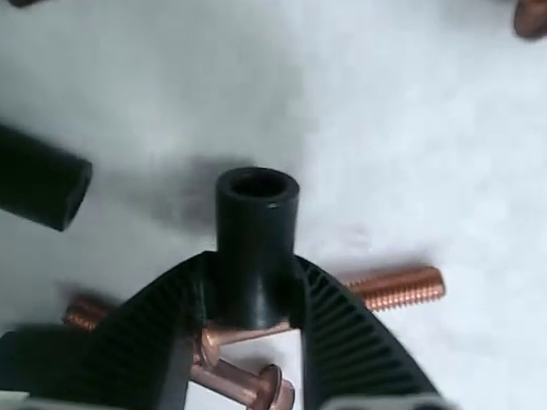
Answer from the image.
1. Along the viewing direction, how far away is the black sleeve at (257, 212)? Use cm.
10.2 cm, roughly.
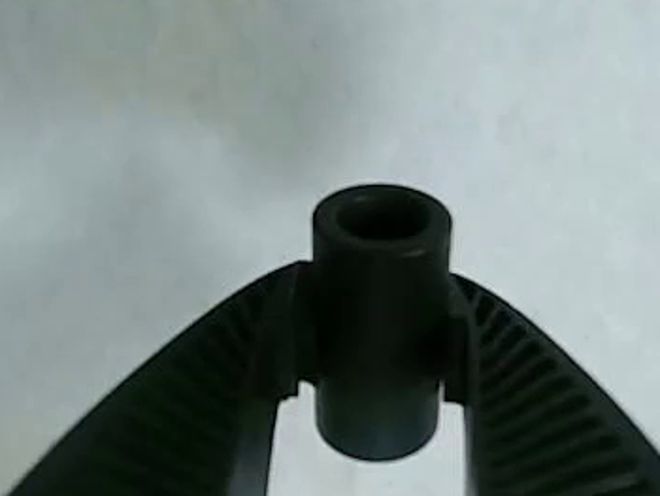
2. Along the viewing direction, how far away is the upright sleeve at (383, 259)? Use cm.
11.1 cm, roughly.
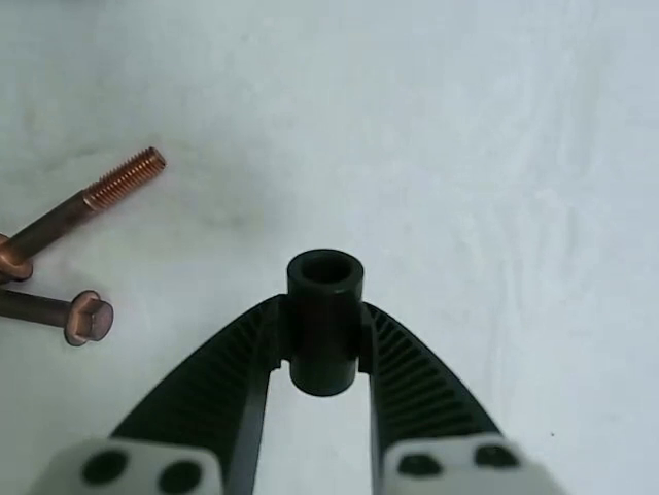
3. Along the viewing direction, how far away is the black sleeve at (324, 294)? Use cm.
11.6 cm, roughly.
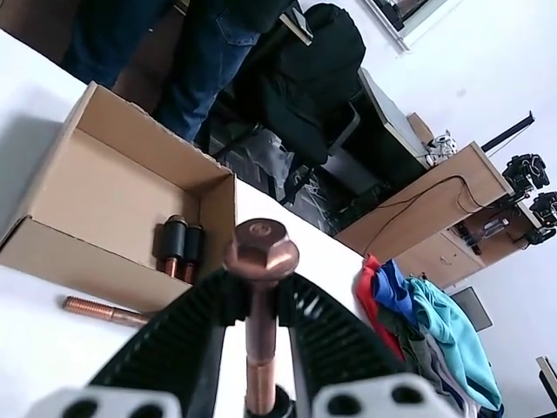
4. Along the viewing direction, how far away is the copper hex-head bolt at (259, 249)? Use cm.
10.9 cm, roughly.
